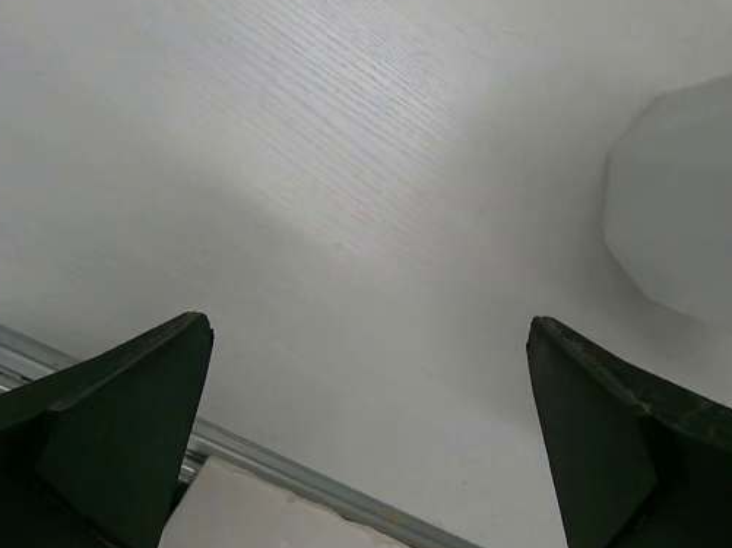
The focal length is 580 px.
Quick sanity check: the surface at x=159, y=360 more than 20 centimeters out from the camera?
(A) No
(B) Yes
(A) No
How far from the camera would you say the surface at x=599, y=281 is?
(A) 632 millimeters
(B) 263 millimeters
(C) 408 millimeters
(C) 408 millimeters
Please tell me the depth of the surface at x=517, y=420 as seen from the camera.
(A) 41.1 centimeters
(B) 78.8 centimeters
(A) 41.1 centimeters
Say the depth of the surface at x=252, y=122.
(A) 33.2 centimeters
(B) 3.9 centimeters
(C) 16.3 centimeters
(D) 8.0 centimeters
(A) 33.2 centimeters
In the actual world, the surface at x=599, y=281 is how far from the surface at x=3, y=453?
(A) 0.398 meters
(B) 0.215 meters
(A) 0.398 meters
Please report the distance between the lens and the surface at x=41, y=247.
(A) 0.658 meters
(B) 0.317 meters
(B) 0.317 meters
